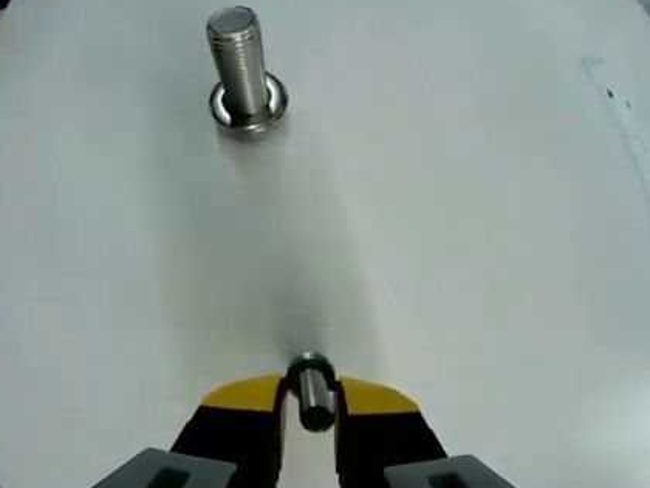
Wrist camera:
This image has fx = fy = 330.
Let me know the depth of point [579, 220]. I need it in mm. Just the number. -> 163
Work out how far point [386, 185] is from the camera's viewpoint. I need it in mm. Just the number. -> 154
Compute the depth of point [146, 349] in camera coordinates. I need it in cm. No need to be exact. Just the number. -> 13
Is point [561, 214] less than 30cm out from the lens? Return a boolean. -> True
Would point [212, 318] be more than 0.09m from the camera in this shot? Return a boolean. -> True
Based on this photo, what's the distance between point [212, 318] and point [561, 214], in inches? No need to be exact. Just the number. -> 8
